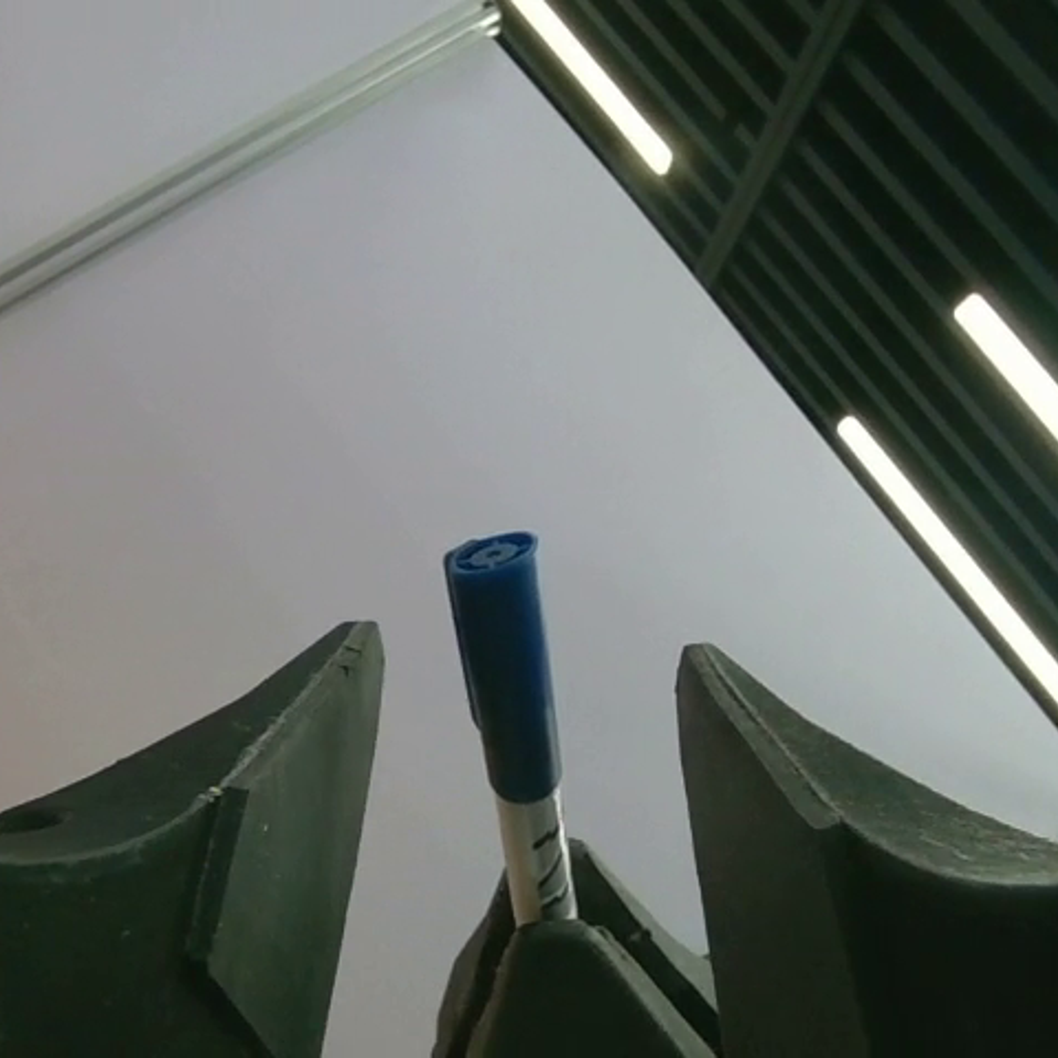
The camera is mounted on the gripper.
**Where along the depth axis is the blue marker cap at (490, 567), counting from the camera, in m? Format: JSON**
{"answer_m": 0.117}

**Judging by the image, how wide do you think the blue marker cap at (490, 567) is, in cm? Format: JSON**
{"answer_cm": 1.1}

